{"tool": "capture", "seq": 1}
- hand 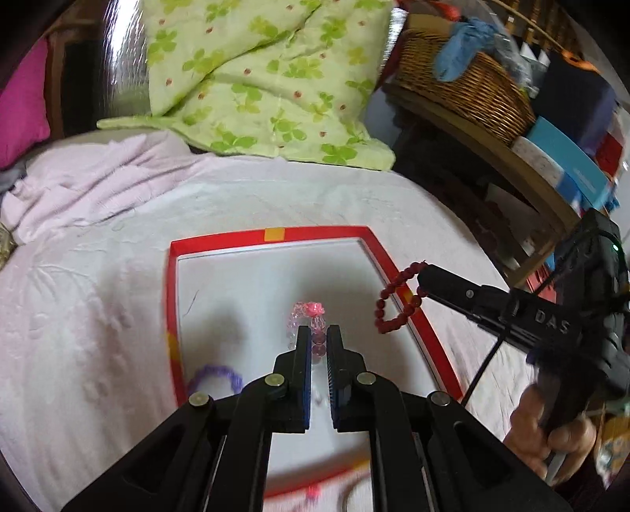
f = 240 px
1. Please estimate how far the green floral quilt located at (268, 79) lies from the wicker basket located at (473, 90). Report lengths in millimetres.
554 mm
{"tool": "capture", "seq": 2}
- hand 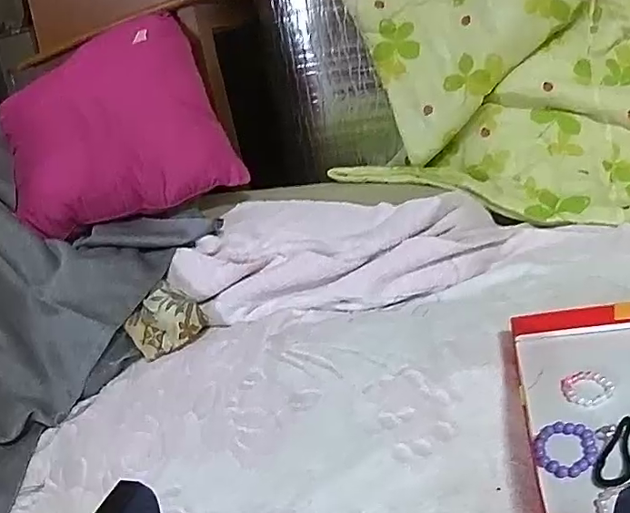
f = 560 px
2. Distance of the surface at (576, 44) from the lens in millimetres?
916 mm
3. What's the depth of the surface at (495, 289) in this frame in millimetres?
669 mm
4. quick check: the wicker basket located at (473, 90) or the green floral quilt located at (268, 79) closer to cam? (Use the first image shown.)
The wicker basket
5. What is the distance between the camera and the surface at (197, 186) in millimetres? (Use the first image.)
370 mm
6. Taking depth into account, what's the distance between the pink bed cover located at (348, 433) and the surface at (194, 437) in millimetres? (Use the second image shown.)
165 mm
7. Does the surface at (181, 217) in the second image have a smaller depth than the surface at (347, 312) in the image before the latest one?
No
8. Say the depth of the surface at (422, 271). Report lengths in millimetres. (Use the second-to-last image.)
153 mm
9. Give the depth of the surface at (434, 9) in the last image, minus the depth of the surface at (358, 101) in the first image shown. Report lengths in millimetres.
312 mm
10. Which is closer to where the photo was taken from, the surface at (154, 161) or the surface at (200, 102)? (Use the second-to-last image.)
The surface at (154, 161)
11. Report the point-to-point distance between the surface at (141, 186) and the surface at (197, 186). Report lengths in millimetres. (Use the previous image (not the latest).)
103 mm
